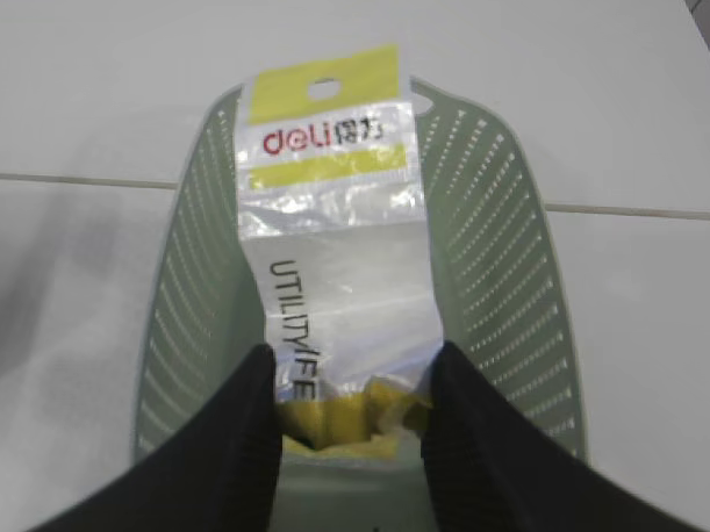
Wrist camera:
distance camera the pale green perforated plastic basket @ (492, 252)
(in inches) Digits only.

11

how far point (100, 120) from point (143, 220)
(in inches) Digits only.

3

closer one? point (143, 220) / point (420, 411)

point (420, 411)

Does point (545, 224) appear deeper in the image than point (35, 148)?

No

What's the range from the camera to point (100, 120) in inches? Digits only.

14

